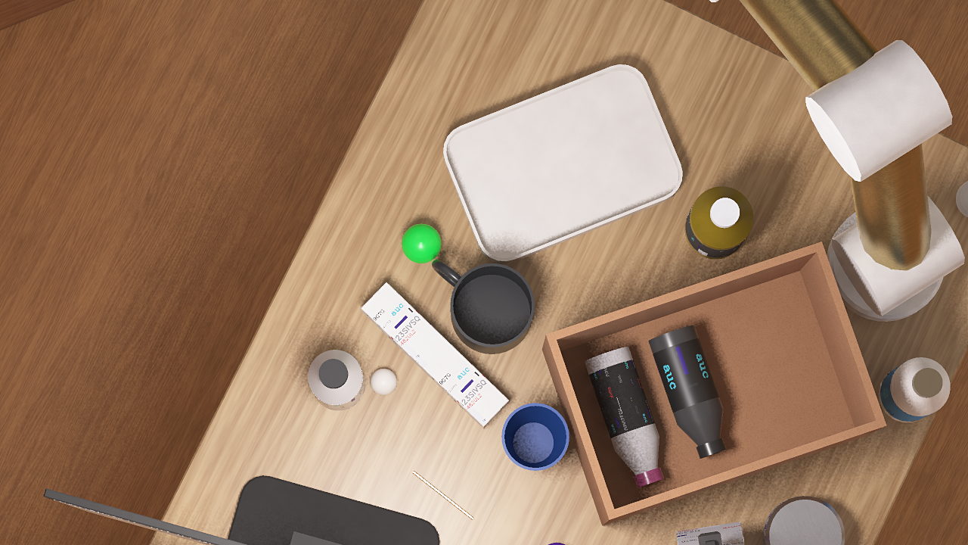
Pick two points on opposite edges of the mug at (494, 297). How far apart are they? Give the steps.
Physical span ≈ 9.2 cm
Opposite edges: (451, 312), (529, 285)
Span in the image = √((529 - 451)² + (312 - 285)²) = 83 px
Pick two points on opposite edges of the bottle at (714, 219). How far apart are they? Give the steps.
Physical span ≈ 6.5 cm
Opposite edges: (693, 205), (744, 240)
Span in the image = √((744 - 693)² + (240 - 205)²) = 62 px
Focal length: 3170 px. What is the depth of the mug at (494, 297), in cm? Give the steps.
Distance from the camera = focal length × physical span / span in the image = 3170 × 9.2 / 83 = 351.4 cm
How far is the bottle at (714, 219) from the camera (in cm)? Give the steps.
Distance from the camera = focal length × physical span / span in the image = 3170 × 6.5 / 62 = 332.3 cm
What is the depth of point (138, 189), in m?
4.10
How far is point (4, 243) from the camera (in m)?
4.09
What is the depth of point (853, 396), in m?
3.34
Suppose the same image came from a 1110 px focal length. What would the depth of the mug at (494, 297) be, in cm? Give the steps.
Distance from the camera = focal length × physical span / span in the image = 1110 × 9.2 / 83 = 123.0 cm
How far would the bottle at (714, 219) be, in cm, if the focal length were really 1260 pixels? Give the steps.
Distance from the camera = focal length × physical span / span in the image = 1260 × 6.5 / 62 = 132.1 cm
